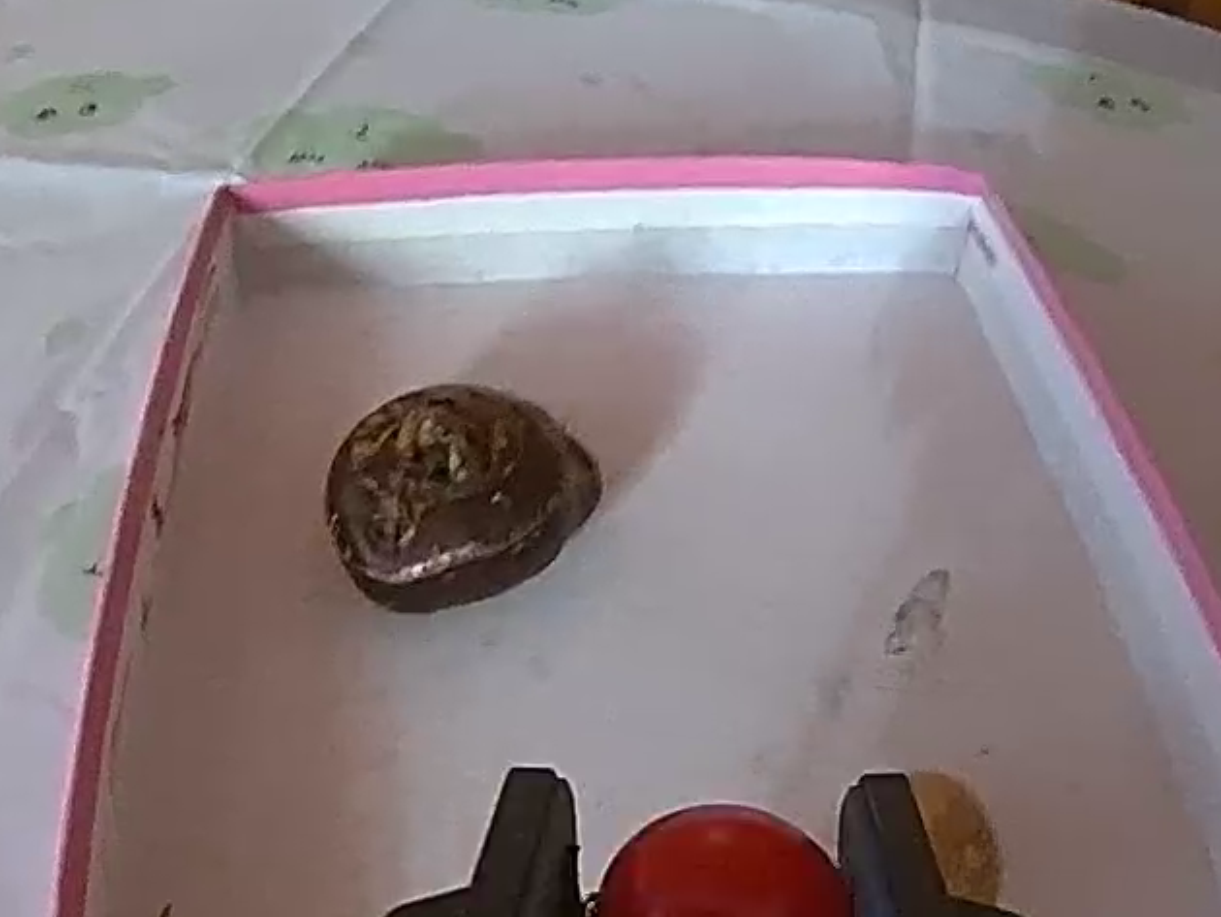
<question>From the camera's view, does the wrinkled dark fruit at (454, 493) sit to the right or to the left of the pink-rimmed tray at (1138, 479)?</question>
<answer>left</answer>
<question>Is the wrinkled dark fruit at (454, 493) narrow enough for the fingers, given they open to 0.029 m? Write 1 for yes and 0 for no.</question>
<answer>0</answer>
